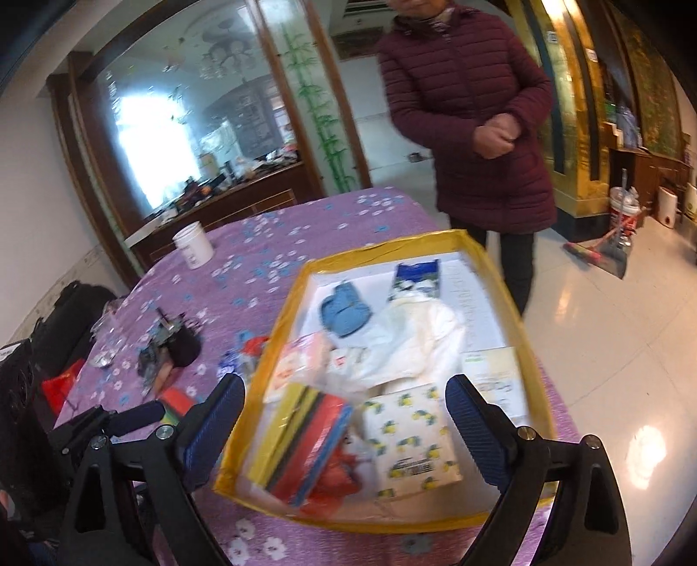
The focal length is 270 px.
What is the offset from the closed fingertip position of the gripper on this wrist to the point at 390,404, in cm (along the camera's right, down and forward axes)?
(3.0, 3.4, 4.1)

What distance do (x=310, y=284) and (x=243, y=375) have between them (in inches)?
6.63

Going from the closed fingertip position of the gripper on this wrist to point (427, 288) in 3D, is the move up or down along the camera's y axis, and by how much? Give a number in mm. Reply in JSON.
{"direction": "up", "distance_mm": 49}

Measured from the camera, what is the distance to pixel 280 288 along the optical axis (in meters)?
0.431

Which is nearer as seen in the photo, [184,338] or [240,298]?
[184,338]

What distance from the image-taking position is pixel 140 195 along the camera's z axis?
1373 mm

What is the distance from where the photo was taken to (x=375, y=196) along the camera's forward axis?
2.229 feet

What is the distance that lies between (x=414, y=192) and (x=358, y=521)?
3158mm

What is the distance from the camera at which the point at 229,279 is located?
531mm

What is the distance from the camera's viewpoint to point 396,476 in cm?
14.1

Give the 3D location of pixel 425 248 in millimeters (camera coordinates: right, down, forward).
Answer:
(109, -70, 342)

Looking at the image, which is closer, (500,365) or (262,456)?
(262,456)

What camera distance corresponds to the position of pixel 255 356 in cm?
27.4

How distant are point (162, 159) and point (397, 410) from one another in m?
2.136

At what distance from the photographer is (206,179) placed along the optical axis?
50.52 inches

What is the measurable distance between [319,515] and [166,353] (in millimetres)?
287

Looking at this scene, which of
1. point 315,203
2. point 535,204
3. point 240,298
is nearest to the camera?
point 240,298

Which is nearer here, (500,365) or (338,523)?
(338,523)

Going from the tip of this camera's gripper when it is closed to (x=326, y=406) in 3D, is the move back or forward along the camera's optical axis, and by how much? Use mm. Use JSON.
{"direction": "forward", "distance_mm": 36}

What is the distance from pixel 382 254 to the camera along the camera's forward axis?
359 millimetres

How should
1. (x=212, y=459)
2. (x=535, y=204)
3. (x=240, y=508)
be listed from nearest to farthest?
(x=212, y=459) → (x=240, y=508) → (x=535, y=204)

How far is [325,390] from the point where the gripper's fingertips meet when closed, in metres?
0.081

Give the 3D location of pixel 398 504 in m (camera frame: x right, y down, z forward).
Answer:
(0.038, 0.142, 0.144)

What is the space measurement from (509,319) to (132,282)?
6.960 feet

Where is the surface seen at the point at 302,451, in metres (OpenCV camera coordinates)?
(-0.026, 0.095, 0.149)

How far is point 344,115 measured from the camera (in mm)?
1123

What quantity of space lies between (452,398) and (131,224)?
76.03 inches
